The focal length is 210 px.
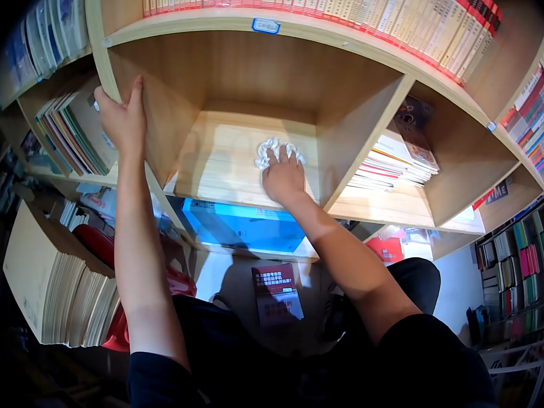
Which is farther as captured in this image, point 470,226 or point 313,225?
point 470,226

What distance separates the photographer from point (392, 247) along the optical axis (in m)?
0.713

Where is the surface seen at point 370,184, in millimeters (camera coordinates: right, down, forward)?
(262, -53, 512)

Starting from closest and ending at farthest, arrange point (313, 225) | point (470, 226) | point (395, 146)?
point (313, 225), point (395, 146), point (470, 226)

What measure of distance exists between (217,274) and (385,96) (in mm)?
830

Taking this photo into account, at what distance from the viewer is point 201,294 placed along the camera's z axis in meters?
0.758

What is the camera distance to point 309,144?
1.971ft

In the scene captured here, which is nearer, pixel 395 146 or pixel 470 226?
pixel 395 146

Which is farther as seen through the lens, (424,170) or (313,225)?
(424,170)

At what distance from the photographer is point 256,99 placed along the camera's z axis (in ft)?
2.160

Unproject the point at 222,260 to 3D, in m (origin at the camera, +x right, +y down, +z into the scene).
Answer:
(-0.211, 0.238, 0.848)

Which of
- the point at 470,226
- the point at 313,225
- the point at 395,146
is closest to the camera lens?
the point at 313,225

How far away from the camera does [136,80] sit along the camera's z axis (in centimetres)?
23.7

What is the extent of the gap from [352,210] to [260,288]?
0.402m

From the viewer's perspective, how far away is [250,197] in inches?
18.78

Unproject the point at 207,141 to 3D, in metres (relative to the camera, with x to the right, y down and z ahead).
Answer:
(-0.182, -0.175, 0.551)

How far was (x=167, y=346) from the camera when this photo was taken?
0.666 feet

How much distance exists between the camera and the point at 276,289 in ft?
2.224

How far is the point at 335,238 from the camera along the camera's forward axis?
0.353 m

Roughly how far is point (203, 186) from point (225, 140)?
15.9cm

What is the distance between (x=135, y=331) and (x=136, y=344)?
0.068 feet

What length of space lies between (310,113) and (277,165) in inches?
13.09

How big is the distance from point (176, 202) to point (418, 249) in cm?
107.2
